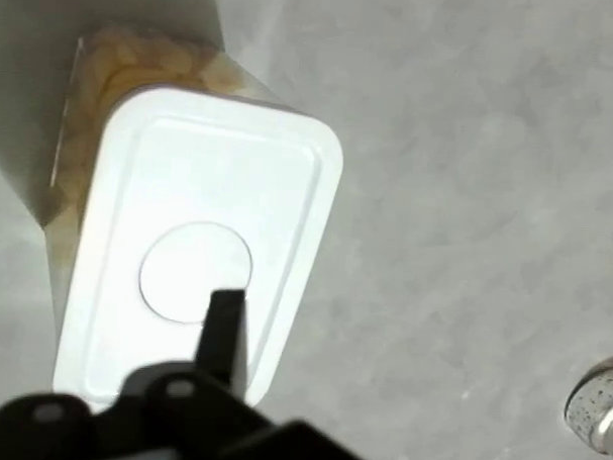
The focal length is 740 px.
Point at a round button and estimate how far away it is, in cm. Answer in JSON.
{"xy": [199, 257], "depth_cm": 32.6}
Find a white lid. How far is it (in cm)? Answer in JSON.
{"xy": [217, 168], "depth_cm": 31.0}
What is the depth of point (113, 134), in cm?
28.8
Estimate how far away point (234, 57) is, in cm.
45.6
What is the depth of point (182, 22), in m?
0.435
